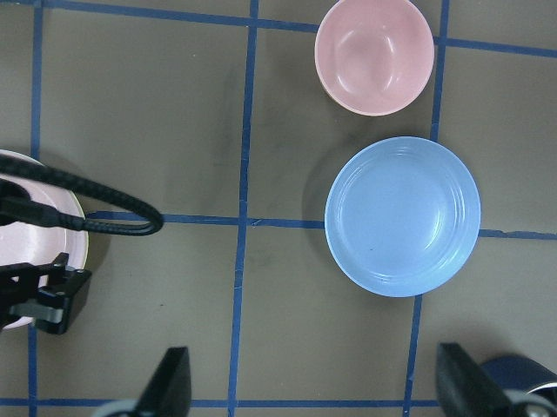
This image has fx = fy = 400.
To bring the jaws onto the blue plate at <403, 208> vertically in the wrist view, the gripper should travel 1.8 cm up.
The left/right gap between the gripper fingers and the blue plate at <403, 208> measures 14.5 cm right.
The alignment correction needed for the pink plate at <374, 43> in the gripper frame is 10.2 cm right and 22.0 cm up.
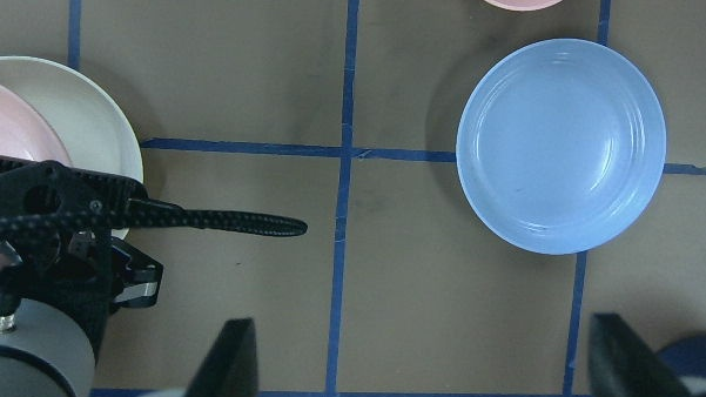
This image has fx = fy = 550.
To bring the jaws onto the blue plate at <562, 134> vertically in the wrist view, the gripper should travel 1.4 cm up.
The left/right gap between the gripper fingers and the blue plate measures 16.3 cm right.
